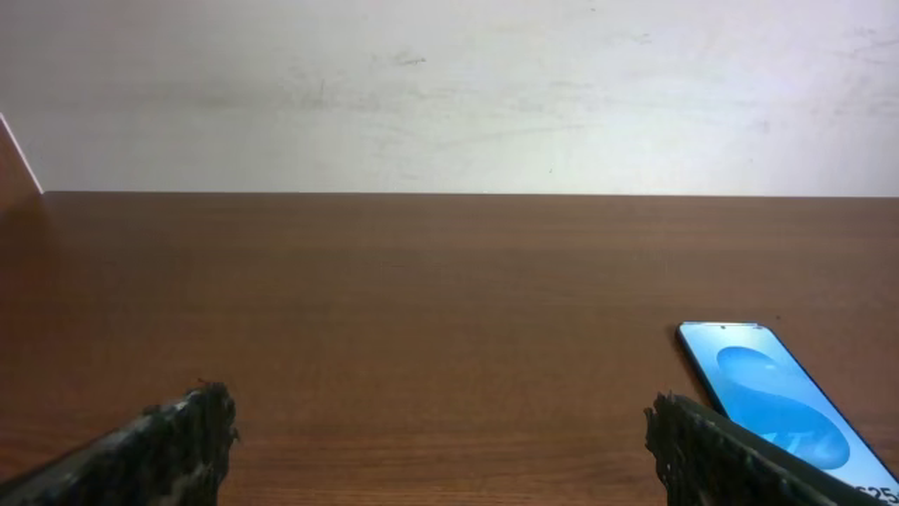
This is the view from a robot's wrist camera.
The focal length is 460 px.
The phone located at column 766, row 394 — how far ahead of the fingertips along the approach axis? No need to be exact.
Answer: Around 16 cm.
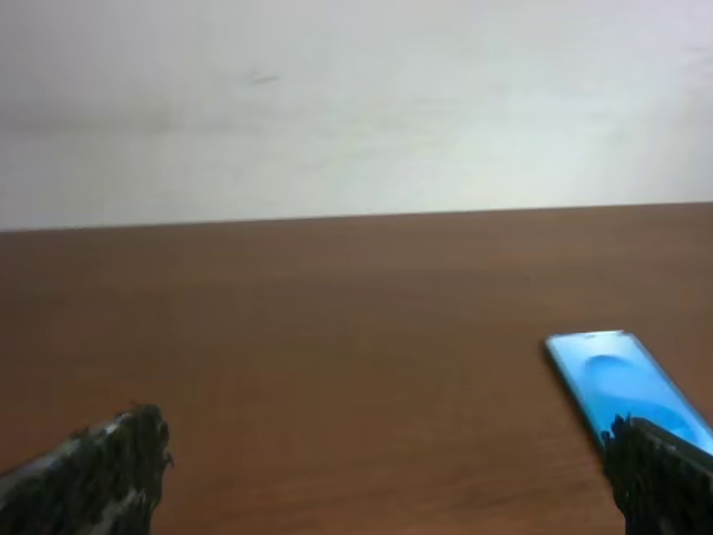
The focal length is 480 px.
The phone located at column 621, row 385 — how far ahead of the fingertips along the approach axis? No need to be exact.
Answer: Around 20 cm.
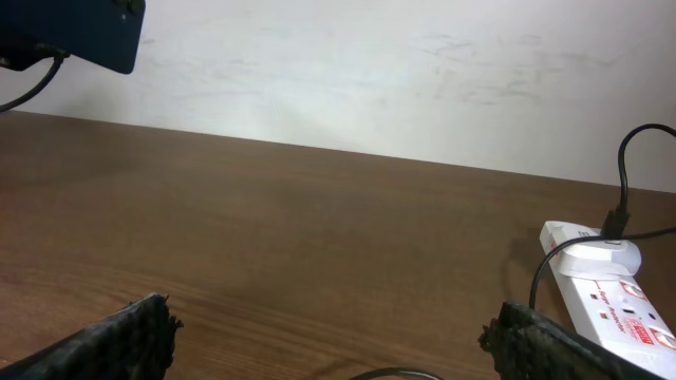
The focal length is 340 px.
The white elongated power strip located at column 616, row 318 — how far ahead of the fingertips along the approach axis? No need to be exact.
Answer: Around 14 cm.
